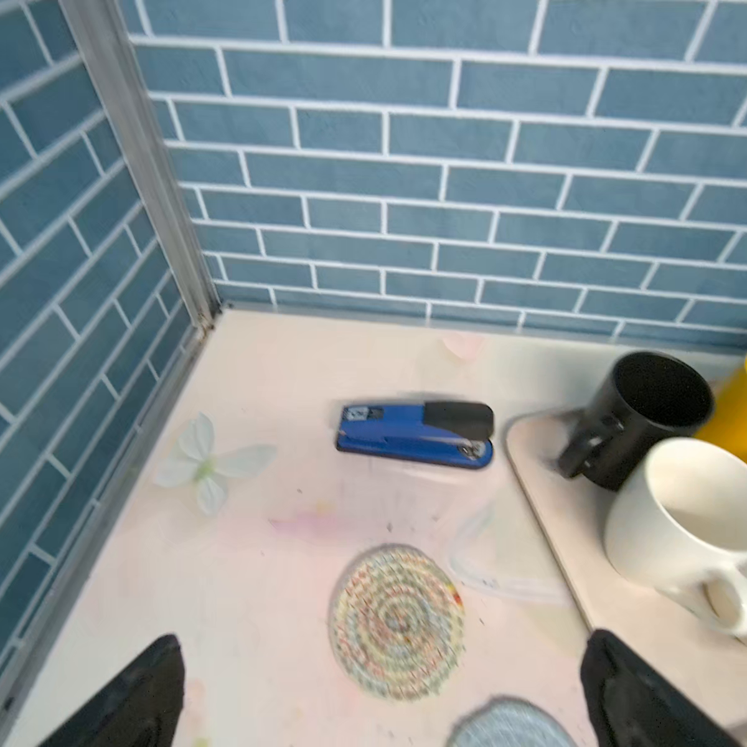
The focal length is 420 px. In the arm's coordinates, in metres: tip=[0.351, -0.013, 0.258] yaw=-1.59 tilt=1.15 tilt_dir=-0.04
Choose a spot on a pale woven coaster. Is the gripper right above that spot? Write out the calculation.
Pale woven coaster: at (398, 624)
Spot straight below the gripper: (364, 732)
Gap right in the image ≈ 0.026 m
Gap up in the image ≈ 0.065 m
Image right, in the arm's axes = (cos(yaw), sin(yaw)) = (cos(-1.59), sin(-1.59)) = (-0.019, -1.000)
Image up, in the arm's axes = (-sin(yaw), cos(yaw)) = (1.000, -0.019)
Move = gap right × image right + gap up × image up = 0.026 × (-0.019, -1.000) + 0.065 × (1.000, -0.019) = (0.065, -0.027) m
New position = tip + move = (0.351, -0.013) + (0.065, -0.027) = (0.416, -0.040) m
Length of the move = √(0.065² + (-0.027)²) = 0.070 m
Lined up (within 0.02 m)? 0.070 ≥ 0.02, so no
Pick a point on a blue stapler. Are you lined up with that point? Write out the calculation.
Blue stapler: at (416, 436)
Spot straight below the gripper: (364, 732)
Gap right in the image ≈ 0.045 m
Gap up in the image ≈ 0.209 m
Image right, in the arm's axes = (cos(yaw), sin(yaw)) = (cos(-1.59), sin(-1.59)) = (-0.019, -1.000)
Image up, in the arm's axes = (-sin(yaw), cos(yaw)) = (1.000, -0.019)
Move = gap right × image right + gap up × image up = 0.045 × (-0.019, -1.000) + 0.209 × (1.000, -0.019) = (0.208, -0.049) m
New position = tip + move = (0.351, -0.013) + (0.208, -0.049) = (0.559, -0.062) m
Length of the move = √(0.208² + (-0.049)²) = 0.214 m
Lined up (within 0.02 m)? 0.214 ≥ 0.02, so no
